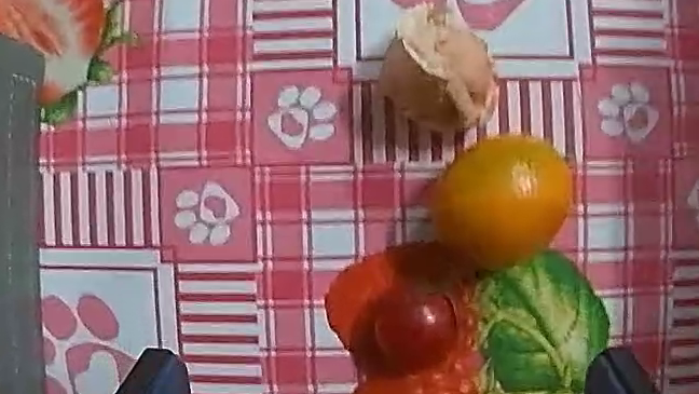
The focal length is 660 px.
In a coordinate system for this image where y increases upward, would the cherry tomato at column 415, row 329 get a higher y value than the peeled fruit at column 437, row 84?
no

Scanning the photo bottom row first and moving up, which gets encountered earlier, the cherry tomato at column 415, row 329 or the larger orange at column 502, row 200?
the cherry tomato

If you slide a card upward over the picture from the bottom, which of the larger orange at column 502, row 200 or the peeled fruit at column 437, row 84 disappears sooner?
the larger orange

